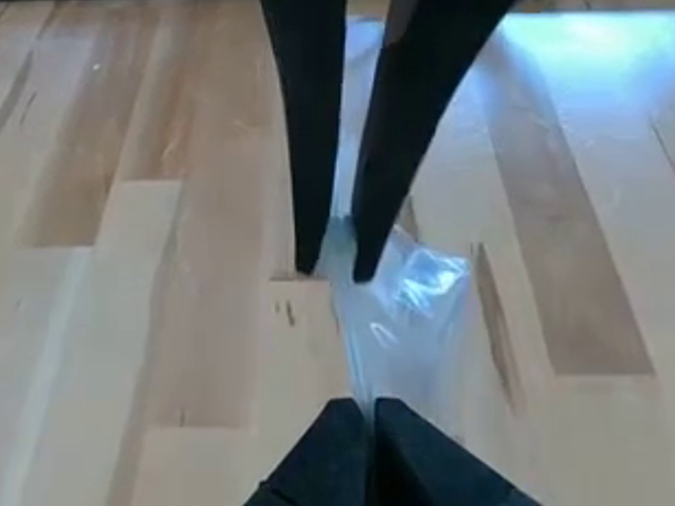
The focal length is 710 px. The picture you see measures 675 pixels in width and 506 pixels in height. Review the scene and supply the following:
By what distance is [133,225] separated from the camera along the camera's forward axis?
37.9cm

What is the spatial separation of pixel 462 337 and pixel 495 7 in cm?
20.8

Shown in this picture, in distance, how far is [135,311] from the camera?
1.101 feet

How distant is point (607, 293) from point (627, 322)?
0.02 m

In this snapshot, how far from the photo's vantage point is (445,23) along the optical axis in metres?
0.14

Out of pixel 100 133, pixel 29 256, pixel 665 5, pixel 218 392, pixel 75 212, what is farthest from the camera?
pixel 665 5

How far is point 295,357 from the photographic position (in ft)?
1.04

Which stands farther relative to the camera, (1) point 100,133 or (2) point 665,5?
(2) point 665,5

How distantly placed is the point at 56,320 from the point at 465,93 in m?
0.29

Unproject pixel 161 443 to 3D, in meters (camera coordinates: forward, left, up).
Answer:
(0.284, 0.072, -0.078)

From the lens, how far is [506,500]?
71mm

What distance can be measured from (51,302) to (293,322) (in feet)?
0.39

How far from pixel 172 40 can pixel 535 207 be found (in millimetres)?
291

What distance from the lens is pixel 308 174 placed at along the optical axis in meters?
0.15

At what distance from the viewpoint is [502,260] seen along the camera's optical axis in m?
0.36

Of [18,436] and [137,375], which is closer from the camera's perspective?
[18,436]

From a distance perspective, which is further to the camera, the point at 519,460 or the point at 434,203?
the point at 434,203

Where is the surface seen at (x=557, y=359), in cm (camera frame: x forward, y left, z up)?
(31.7, -9.7, -4.8)

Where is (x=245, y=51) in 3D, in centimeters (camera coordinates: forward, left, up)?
(51.0, 6.6, 14.1)

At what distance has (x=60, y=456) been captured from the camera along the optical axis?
27.9cm

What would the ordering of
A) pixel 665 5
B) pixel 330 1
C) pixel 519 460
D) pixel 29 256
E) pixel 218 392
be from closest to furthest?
pixel 330 1
pixel 519 460
pixel 218 392
pixel 29 256
pixel 665 5

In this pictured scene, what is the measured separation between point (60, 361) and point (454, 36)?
0.24 metres

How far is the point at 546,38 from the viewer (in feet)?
1.70
